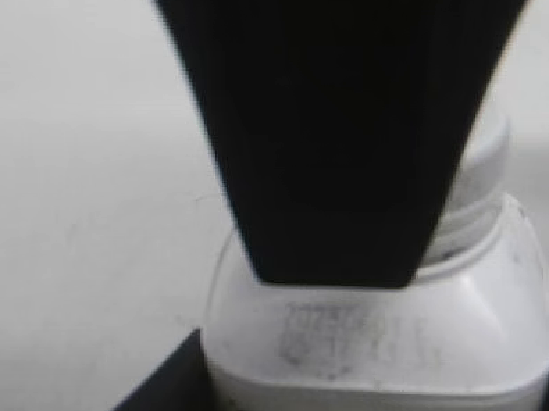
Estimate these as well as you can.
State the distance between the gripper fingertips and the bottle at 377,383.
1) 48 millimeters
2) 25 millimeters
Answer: 2
